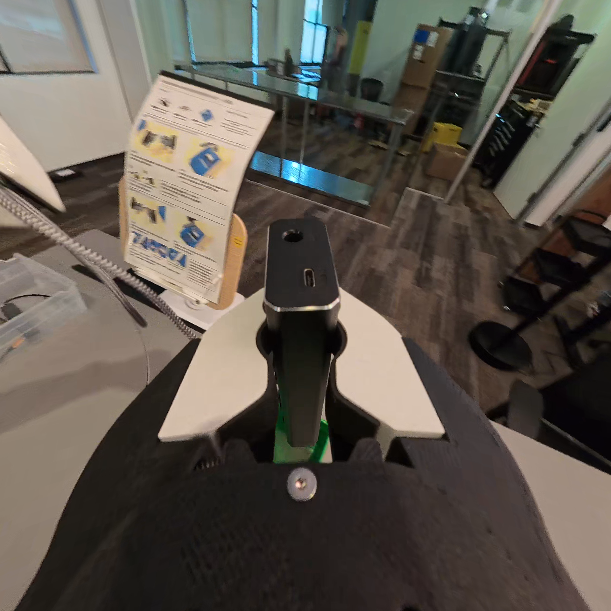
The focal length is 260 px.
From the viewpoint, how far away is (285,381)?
0.114 meters

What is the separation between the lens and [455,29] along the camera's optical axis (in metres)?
4.181

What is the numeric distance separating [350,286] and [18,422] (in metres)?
1.824

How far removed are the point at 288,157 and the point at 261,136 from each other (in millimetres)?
3926

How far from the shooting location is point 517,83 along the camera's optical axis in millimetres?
3999

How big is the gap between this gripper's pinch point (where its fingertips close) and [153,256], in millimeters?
621

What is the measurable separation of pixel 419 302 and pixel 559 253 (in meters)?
1.295

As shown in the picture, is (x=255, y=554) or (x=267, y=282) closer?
(x=255, y=554)

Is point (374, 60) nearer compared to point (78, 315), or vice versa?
point (78, 315)

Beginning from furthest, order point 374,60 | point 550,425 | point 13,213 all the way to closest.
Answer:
1. point 374,60
2. point 550,425
3. point 13,213

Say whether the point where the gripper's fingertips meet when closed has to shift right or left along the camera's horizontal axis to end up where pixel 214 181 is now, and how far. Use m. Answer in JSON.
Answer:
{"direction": "left", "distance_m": 0.181}

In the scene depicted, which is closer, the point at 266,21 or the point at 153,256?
the point at 153,256

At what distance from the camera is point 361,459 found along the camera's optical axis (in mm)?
56

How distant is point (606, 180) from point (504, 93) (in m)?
1.518

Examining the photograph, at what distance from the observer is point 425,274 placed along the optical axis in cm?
228.4

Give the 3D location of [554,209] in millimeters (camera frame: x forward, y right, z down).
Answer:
(3085, 2997, -1151)

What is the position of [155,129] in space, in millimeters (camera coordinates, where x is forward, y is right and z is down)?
(535, -313, -367)

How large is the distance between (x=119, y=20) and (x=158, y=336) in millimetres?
3421

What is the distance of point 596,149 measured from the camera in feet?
8.642

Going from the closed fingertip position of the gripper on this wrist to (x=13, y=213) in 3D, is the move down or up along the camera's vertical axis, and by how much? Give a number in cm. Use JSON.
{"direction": "up", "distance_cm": 3.5}

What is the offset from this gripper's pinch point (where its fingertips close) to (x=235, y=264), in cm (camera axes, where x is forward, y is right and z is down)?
(41.8, -15.3, -8.3)

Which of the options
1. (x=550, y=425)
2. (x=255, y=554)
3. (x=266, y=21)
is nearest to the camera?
(x=255, y=554)

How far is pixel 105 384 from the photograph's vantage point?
0.588m

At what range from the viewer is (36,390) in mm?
560

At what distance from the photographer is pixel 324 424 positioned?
447 millimetres

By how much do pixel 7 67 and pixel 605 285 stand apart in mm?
5681

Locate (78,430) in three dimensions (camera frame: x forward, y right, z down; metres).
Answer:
(0.521, -0.462, 0.253)
